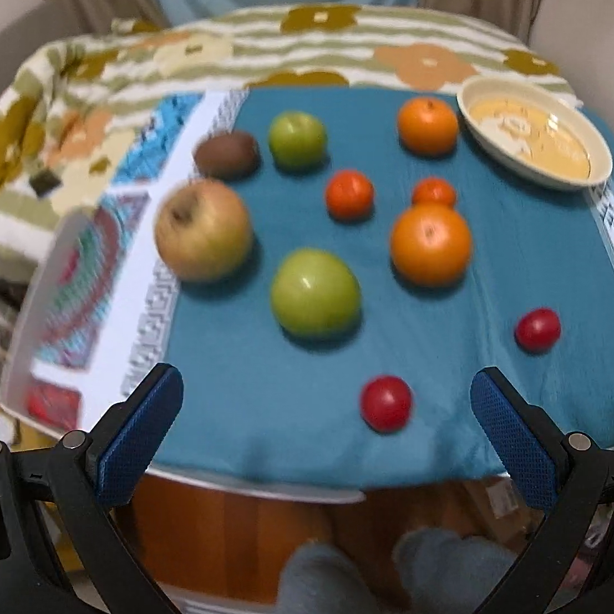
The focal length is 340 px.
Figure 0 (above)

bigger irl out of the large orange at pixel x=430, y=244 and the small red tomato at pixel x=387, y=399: the large orange
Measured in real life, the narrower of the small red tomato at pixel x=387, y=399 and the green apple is the small red tomato.
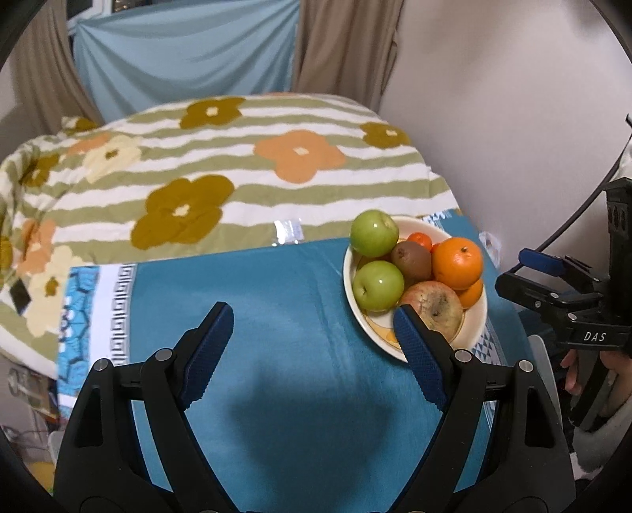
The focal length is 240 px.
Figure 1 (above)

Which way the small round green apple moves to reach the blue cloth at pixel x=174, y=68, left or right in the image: left.
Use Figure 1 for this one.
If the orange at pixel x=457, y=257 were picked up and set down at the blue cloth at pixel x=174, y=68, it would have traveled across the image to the left.
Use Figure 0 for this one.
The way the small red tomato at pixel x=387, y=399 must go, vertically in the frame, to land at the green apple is up.
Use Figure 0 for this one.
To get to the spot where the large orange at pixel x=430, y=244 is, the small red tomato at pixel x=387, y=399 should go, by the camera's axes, 3.2 cm to the right, 8.9 cm up and 3.3 cm forward.
